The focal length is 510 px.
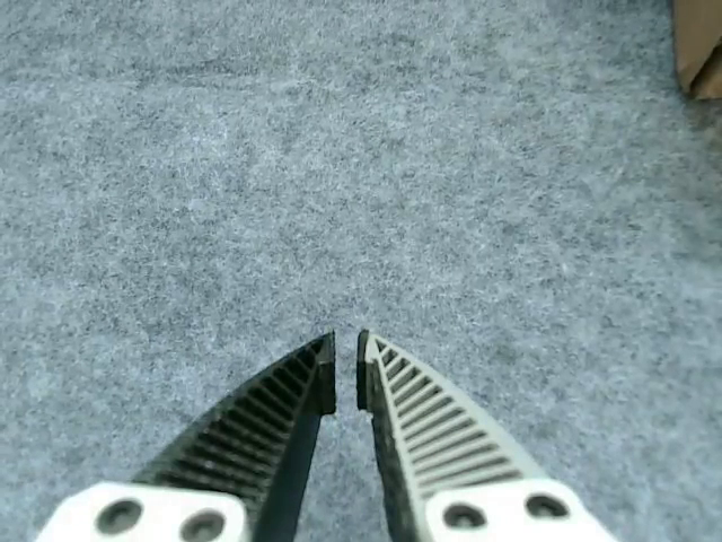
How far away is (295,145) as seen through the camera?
159 mm

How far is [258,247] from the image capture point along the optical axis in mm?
154

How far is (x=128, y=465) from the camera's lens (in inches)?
5.74

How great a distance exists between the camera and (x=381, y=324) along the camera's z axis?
146 millimetres
